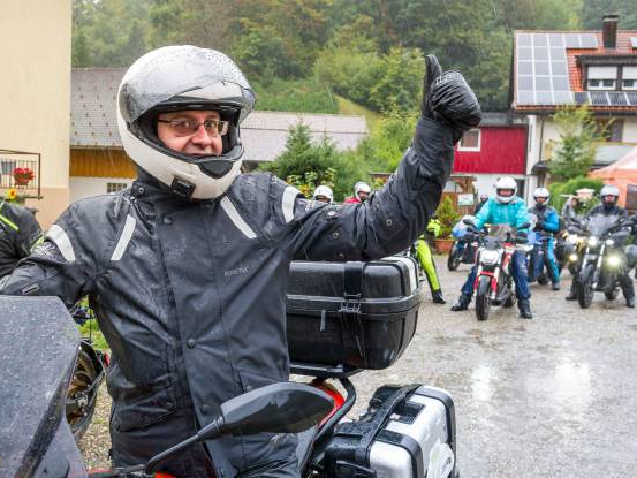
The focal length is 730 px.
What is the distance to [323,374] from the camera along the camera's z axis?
302 centimetres

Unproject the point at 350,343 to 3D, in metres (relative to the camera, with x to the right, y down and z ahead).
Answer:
(0.13, 0.43, 3.00)

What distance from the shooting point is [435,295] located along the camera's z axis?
11.2m

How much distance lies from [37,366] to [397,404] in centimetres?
159

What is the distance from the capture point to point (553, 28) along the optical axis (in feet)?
229

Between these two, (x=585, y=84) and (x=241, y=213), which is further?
(x=585, y=84)

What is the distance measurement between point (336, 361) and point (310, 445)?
708 mm

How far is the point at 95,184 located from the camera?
3367cm

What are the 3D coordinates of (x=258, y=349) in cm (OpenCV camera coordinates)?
(-17, 32, 210)

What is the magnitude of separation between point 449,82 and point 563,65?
40.2 metres

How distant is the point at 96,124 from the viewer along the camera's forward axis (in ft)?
110

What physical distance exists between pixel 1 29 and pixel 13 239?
12839 millimetres

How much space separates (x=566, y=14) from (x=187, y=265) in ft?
253

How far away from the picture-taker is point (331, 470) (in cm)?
242

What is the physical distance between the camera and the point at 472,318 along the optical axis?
10.0 meters

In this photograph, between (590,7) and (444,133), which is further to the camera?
(590,7)

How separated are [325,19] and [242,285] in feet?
242

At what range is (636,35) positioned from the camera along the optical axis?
3883 cm

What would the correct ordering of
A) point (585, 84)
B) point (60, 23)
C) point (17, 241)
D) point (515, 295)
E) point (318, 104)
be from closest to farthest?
point (17, 241) → point (515, 295) → point (60, 23) → point (585, 84) → point (318, 104)

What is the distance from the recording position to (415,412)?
2722 millimetres

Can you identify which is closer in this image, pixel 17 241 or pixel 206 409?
pixel 206 409

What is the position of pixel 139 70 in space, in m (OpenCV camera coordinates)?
(-0.53, -0.50, 2.17)

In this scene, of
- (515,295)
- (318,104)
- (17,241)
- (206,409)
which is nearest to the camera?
(206,409)
